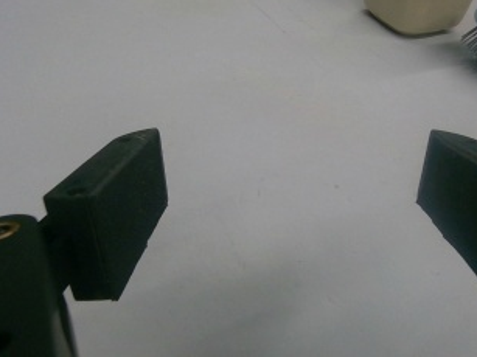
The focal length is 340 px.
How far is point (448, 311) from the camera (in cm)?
13.8
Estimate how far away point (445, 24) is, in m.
0.314
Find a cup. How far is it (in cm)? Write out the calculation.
Pixel: (417, 6)
Endpoints: (365, 10), (466, 10)
Size in pixels = 466 - 365 = 101 px
Physical size ~ 9.1 cm
Distance = focal length * physical size / size in pixels = 340 * 9.1 / 101 = 30.6 cm
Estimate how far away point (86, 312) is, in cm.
12.2
